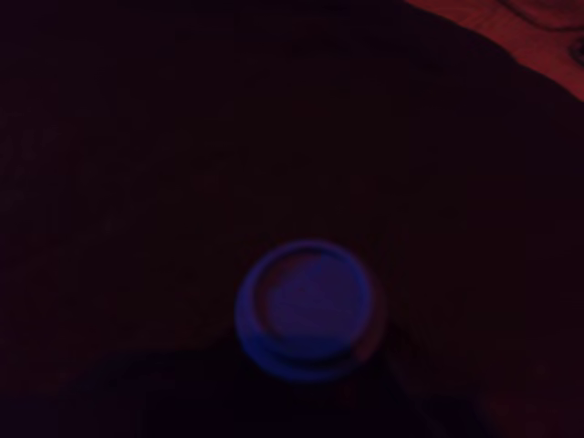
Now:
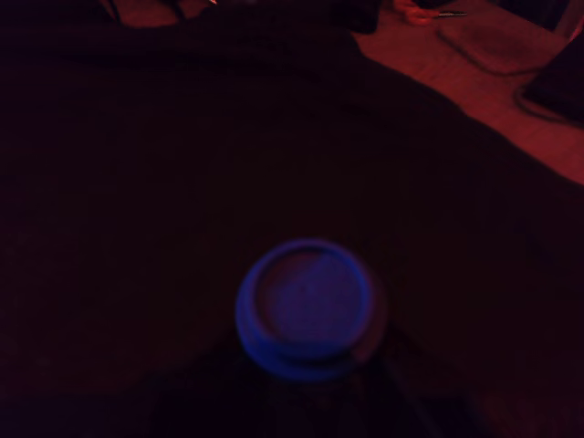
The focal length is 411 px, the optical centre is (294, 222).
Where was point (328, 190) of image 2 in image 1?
[366, 132]
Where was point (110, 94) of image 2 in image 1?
[111, 17]
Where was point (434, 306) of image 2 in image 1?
[500, 266]
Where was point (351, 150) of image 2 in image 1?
[391, 91]
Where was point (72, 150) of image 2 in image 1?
[63, 72]
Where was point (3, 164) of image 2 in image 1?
out of view
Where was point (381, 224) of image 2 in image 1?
[430, 171]
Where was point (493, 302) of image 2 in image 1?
[570, 265]
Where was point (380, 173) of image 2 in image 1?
[425, 117]
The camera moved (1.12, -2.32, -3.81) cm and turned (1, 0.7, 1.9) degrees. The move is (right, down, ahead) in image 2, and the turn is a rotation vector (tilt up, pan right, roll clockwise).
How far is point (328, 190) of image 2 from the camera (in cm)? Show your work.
Match in image 1: (366, 132)
Lens distortion: small
Corrected for the turn = (366, 132) rotated by (-1, -0.7, -1.9) degrees = (358, 137)
Disparity in y = 137 - 190 = -53 px
Pixels from centre = 137 - 222 = -85 px
Depth = (focal length * move down - pixels from centre * move ahead) / disparity = (411 * (-2.32) - (-85) * (-3.81)) / (-53) = (-953.52 - 323.85) / (-53) = -1277.37 / (-53) = 24.1 cm
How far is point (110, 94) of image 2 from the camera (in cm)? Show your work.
Match in image 1: (111, 17)
Lens distortion: small
Corrected for the turn = (111, 17) rotated by (-1, -0.7, -1.9) degrees = (100, 31)
Disparity in y = 31 - 94 = -63 px
Pixels from centre = 31 - 222 = -191 px
Depth = (focal length * move down - pixels from centre * move ahead) / disparity = (411 * (-2.32) - (-191) * (-3.81)) / (-63) = (-953.52 - 727.71) / (-63) = -1681.23 / (-63) = 26.7 cm
